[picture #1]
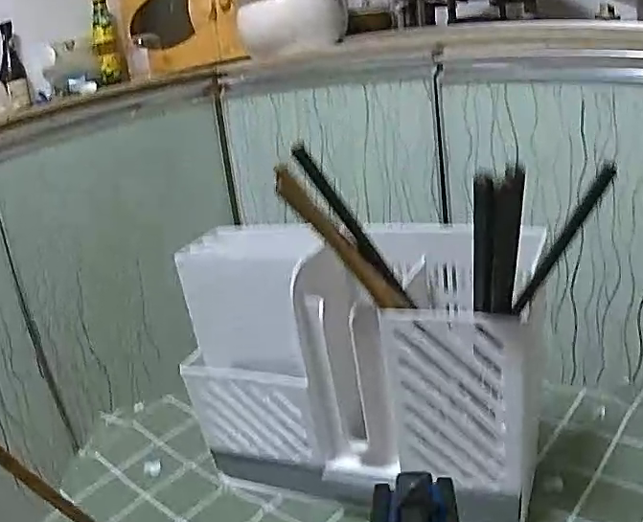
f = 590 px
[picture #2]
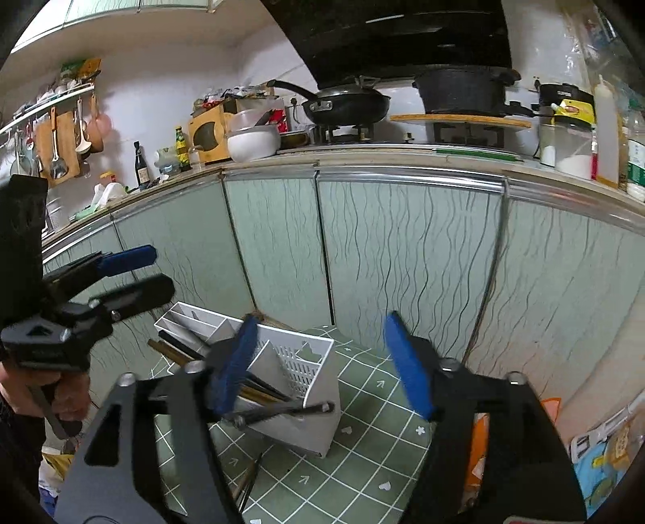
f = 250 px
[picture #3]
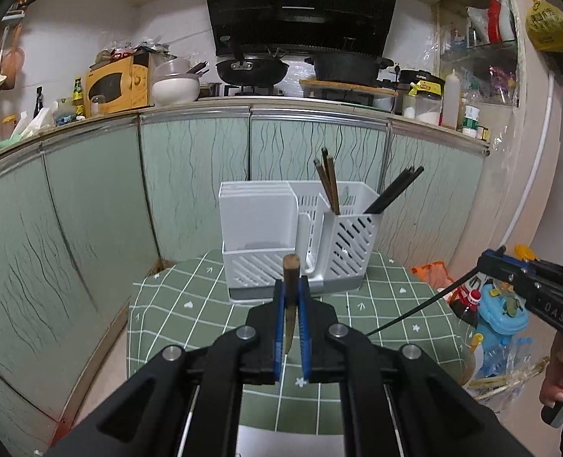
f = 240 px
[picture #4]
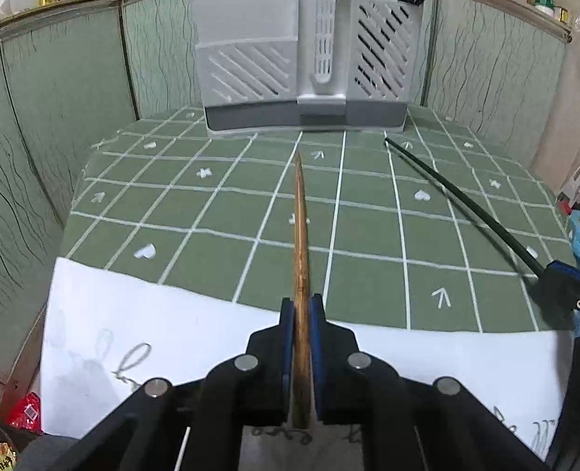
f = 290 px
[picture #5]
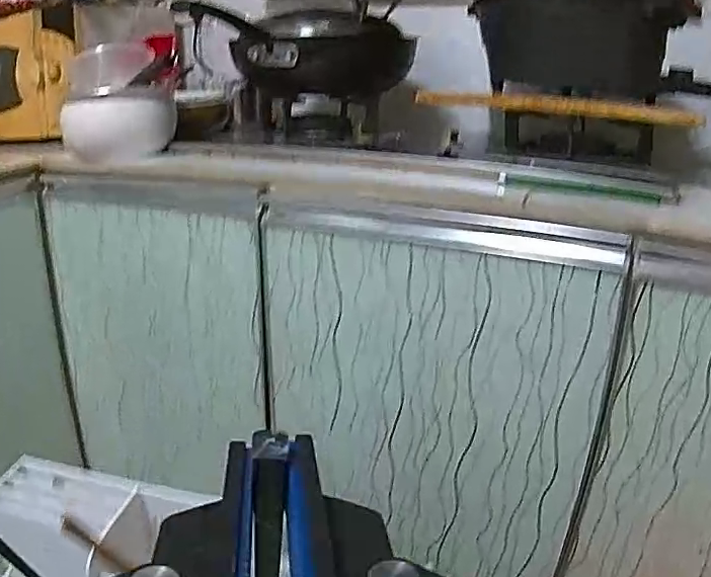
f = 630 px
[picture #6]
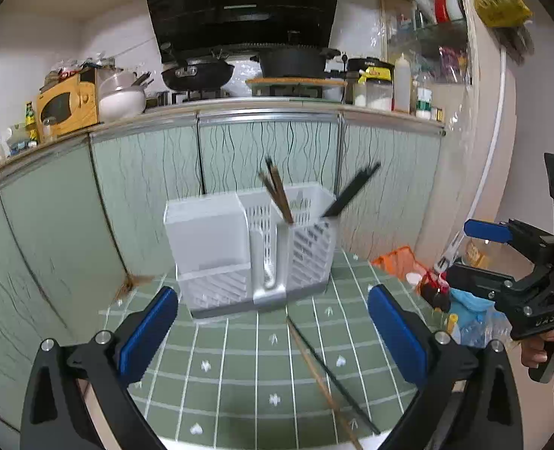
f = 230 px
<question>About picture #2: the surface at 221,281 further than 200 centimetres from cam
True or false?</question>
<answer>false</answer>
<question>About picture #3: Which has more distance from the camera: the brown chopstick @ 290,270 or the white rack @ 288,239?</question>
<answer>white rack</answer>
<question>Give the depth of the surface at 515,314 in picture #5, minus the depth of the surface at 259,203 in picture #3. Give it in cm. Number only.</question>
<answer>34.9</answer>
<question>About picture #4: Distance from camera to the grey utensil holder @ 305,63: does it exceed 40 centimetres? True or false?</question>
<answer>false</answer>
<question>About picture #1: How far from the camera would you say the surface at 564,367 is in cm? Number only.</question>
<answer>75.4</answer>
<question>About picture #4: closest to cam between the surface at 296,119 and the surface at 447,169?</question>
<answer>surface at 447,169</answer>
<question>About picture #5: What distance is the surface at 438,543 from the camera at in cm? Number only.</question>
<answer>79.9</answer>
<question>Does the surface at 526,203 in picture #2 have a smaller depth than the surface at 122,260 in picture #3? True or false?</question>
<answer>true</answer>
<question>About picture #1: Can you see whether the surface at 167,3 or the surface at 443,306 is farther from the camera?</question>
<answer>surface at 167,3</answer>
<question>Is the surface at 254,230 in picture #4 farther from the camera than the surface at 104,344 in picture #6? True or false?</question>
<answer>true</answer>
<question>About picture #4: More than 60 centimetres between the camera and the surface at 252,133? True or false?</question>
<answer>false</answer>
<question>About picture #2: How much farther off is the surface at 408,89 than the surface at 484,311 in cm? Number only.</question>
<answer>35.9</answer>
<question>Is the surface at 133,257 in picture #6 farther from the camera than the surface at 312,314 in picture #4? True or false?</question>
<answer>true</answer>
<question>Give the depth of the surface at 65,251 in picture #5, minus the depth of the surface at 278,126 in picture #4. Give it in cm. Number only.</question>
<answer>65.5</answer>
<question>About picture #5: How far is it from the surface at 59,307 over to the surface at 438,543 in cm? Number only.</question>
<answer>74.6</answer>
